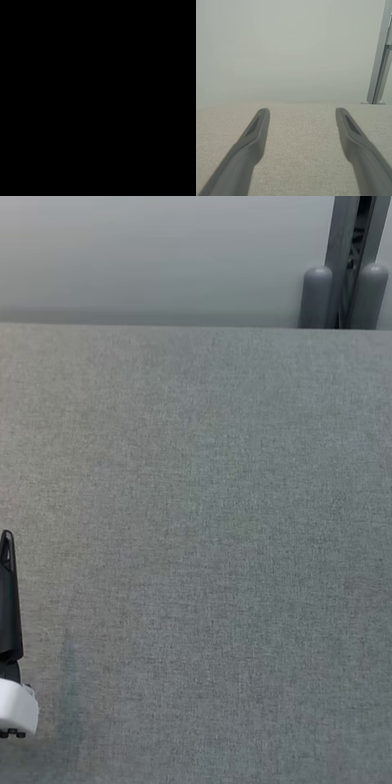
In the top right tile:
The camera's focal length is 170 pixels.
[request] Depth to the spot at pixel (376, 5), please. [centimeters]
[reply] 56.6 cm.
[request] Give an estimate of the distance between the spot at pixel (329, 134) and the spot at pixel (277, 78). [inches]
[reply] 17.7 in.
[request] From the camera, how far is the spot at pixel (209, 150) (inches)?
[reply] 11.4 in.
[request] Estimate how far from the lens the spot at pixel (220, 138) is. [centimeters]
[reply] 31.6 cm.
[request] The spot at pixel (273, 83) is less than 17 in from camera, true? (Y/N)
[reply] N.
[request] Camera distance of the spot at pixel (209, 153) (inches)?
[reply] 11.1 in.
